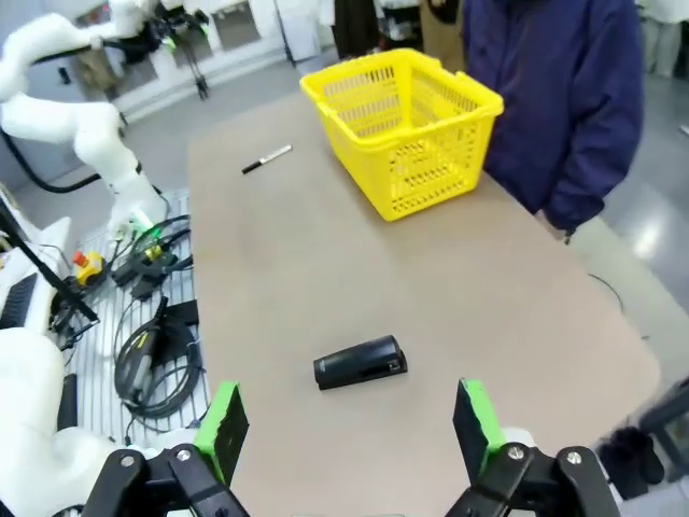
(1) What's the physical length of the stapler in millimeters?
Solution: 114 mm
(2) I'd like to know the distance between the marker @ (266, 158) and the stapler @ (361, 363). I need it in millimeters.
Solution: 617 mm
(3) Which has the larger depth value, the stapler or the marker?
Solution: the marker
